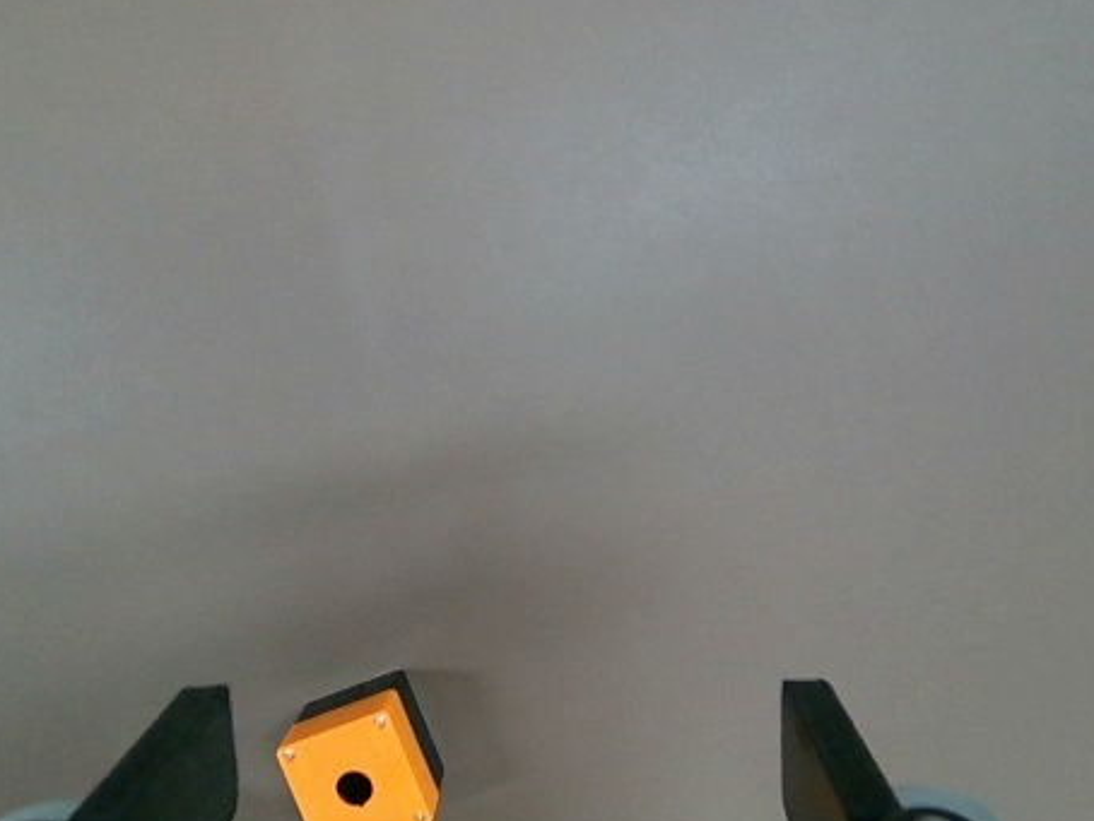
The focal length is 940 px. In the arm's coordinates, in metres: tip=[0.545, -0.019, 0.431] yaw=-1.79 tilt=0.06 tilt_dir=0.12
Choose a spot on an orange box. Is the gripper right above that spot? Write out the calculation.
Orange box: at (357, 757)
Spot straight below the gripper: (561, 411)
Error right in the image ≈ -0.122 m
Error up in the image ≈ -0.198 m
Image right, in the arm's axes = (cos(yaw), sin(yaw)) = (cos(-1.79), sin(-1.79)) = (-0.217, -0.976)
Image up, in the arm's axes = (-sin(yaw), cos(yaw)) = (0.976, -0.217)
Move = error right * image right + error up * image up = -0.122 * (-0.217, -0.976) + (-0.198) * (0.976, -0.217) = (-0.167, 0.162) m
Goal = tip + move = (0.545, -0.019) + (-0.167, 0.162) = (0.378, 0.143) m
Length of the move = sqrt((-0.167)^2 + 0.162^2) = 0.233 m
Lined up (within 0.02 m)? 0.233 >= 0.02, so no
